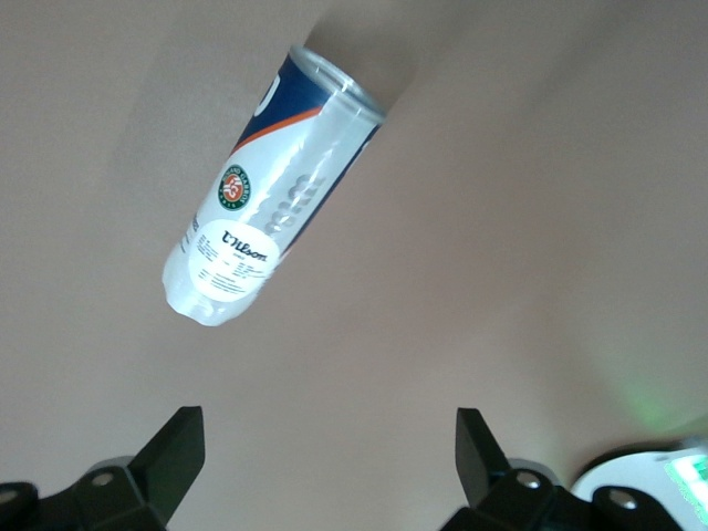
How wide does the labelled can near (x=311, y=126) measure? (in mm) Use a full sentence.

Edge to edge, the labelled can near (x=311, y=126) spans 66 mm.

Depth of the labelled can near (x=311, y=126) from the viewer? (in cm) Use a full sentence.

Along the camera's viewing axis, the labelled can near (x=311, y=126) is 25.5 cm out.

